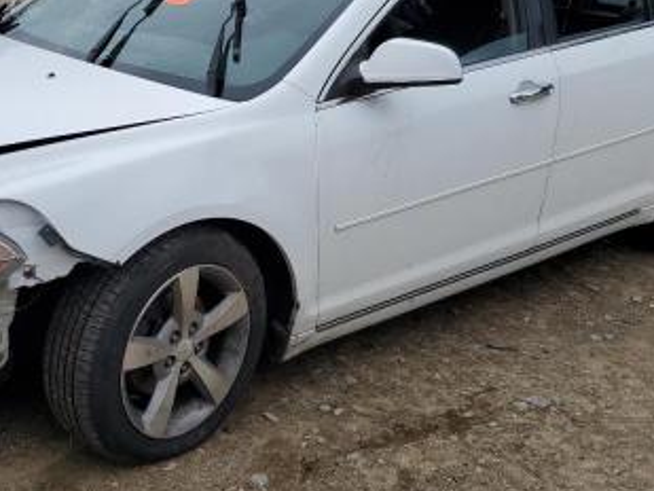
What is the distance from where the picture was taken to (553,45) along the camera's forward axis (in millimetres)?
4210

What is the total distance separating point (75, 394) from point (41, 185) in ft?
2.02

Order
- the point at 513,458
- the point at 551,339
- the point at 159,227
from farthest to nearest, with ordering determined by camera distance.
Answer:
the point at 551,339 → the point at 513,458 → the point at 159,227

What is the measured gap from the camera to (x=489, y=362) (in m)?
4.17

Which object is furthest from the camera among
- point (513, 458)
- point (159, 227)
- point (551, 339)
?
point (551, 339)

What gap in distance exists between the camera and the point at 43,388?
342cm

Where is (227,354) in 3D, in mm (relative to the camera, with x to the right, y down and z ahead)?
(-315, 342, 3396)

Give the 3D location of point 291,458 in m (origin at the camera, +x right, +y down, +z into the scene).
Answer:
(-0.12, 0.67, 3.42)

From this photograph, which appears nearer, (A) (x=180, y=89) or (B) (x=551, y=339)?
(A) (x=180, y=89)

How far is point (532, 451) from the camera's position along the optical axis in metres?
3.59

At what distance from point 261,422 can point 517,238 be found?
1310mm

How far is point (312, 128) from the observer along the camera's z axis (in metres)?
3.36

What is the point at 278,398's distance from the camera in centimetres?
377

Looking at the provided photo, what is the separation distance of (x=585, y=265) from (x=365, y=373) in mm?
1687

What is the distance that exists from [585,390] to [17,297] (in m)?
2.12

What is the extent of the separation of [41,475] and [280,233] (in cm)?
102

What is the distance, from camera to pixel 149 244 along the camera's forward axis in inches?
119

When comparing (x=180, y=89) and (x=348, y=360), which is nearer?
(x=180, y=89)

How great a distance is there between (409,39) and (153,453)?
1559mm

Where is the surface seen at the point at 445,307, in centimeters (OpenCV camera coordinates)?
(49, 26, 462)

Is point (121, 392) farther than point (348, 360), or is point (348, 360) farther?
point (348, 360)

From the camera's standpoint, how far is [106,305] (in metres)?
2.97

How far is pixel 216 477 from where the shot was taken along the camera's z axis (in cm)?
330
